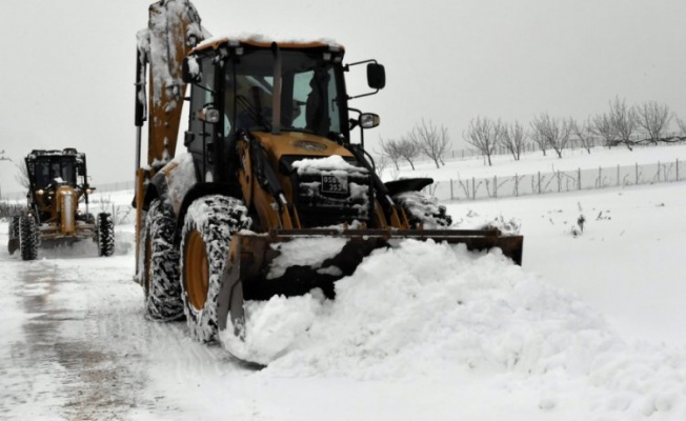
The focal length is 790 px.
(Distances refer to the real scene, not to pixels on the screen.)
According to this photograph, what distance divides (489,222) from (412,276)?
1520 millimetres

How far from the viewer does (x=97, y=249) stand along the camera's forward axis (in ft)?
67.7

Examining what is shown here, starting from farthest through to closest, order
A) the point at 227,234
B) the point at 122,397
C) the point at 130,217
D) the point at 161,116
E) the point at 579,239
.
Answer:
the point at 130,217 > the point at 579,239 > the point at 161,116 > the point at 227,234 > the point at 122,397

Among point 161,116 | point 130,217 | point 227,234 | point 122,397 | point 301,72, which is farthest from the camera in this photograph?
point 130,217

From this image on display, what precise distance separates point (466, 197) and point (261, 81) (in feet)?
139

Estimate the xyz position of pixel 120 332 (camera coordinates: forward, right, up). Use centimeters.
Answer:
(767, -215, -117)

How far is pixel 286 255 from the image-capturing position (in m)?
5.91

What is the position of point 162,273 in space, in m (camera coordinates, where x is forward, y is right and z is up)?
(7.81, -1.78, -0.62)

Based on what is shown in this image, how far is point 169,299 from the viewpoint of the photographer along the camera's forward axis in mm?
7855

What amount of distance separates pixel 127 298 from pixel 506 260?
5.96 m

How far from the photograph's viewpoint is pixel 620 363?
14.8ft

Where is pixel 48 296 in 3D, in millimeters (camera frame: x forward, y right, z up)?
(11016, -4081, -1190)

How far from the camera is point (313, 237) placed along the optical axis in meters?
5.96

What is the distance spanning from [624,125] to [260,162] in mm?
76243

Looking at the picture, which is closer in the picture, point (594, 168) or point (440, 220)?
point (440, 220)

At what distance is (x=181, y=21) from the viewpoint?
9.45 m

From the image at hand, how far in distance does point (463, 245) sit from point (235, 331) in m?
1.94

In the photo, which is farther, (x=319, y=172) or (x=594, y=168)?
(x=594, y=168)

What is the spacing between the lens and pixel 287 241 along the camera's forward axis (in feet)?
19.4

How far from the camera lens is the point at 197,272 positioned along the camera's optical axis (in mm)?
7109

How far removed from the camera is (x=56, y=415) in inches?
184

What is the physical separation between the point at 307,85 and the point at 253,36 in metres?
0.71
